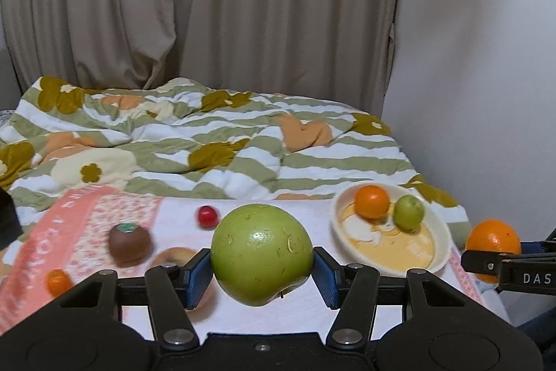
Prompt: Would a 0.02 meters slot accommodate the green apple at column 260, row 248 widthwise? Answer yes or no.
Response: No

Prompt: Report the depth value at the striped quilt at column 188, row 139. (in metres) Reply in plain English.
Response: Around 0.905 meters.

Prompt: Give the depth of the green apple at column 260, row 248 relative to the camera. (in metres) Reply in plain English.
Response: 0.123 meters.

